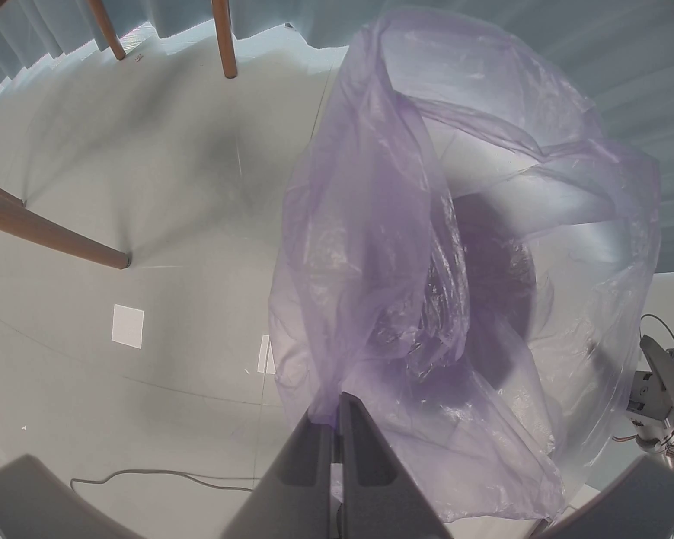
What's the distance from my viewpoint to the surface at (148,412)?

about 27.8 centimetres

Depth reading at the surface at (180,427)?

about 29.4 centimetres

Which is closer to the camera if you compare the surface at (181,279) and the surface at (276,84)?

the surface at (181,279)

How much distance lies between the surface at (181,279) and the surface at (180,427), point to point?

about 27.1 centimetres

